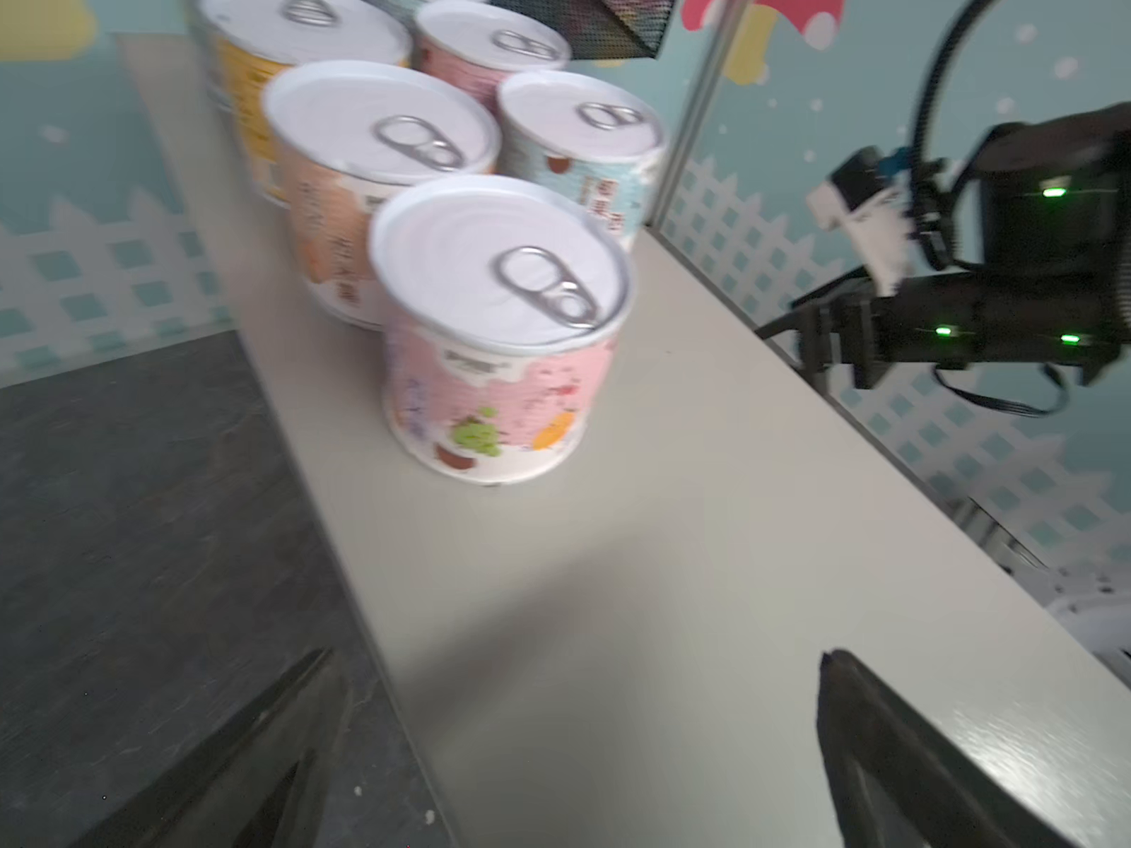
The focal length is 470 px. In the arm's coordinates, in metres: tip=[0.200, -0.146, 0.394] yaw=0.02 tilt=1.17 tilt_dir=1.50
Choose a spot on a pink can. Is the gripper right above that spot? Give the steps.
Pink can: at (481, 42)
Going straight down, the gripper lands at: (539, 719)
Gap right in the picture ≈ -0.050 m
Gap up in the picture ≈ 0.251 m
Picture right, in the arm's axes = (cos(yaw), sin(yaw)) = (cos(0.02), sin(0.02)) = (1.000, 0.020)
Picture up, in the arm's axes = (-sin(yaw), cos(yaw)) = (-0.020, 1.000)
Move = gap right × picture right + gap up × picture up = -0.050 × (1.000, 0.020) + 0.251 × (-0.020, 1.000) = (-0.055, 0.250) m
Target = tip + move = (0.200, -0.146) + (-0.055, 0.250) = (0.145, 0.104) m
Length of the move = √((-0.055)² + 0.250²) = 0.256 m
Lined up (within 0.02 m)? 0.256 ≥ 0.02, so no
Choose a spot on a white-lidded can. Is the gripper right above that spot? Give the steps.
White-lidded can: at (505, 275)
Going straight down, the gripper lands at: (539, 719)
Gap right in the picture ≈ -0.023 m
Gap up in the picture ≈ 0.088 m
Picture right, in the arm's axes = (cos(yaw), sin(yaw)) = (cos(0.02), sin(0.02)) = (1.000, 0.020)
Picture up, in the arm's axes = (-sin(yaw), cos(yaw)) = (-0.020, 1.000)
Move = gap right × picture right + gap up × picture up = -0.023 × (1.000, 0.020) + 0.088 × (-0.020, 1.000) = (-0.025, 0.088) m
Target = tip + move = (0.200, -0.146) + (-0.025, 0.088) = (0.175, -0.058) m
Length of the move = √((-0.025)² + 0.088²) = 0.091 m
Lined up (within 0.02 m)? 0.091 ≥ 0.02, so no
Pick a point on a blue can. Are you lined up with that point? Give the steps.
Blue can: at (584, 139)
Going straight down, the gripper lands at: (539, 719)
Gap right in the picture ≈ 0.001 m
Gap up in the picture ≈ 0.183 m
Picture right, in the arm's axes = (cos(yaw), sin(yaw)) = (cos(0.02), sin(0.02)) = (1.000, 0.020)
Picture up, in the arm's axes = (-sin(yaw), cos(yaw)) = (-0.020, 1.000)
Move = gap right × picture right + gap up × picture up = 0.001 × (1.000, 0.020) + 0.183 × (-0.020, 1.000) = (-0.003, 0.183) m
Target = tip + move = (0.200, -0.146) + (-0.003, 0.183) = (0.197, 0.037) m
Length of the move = √((-0.003)² + 0.183²) = 0.183 m
Lined up (within 0.02 m)? 0.183 ≥ 0.02, so no
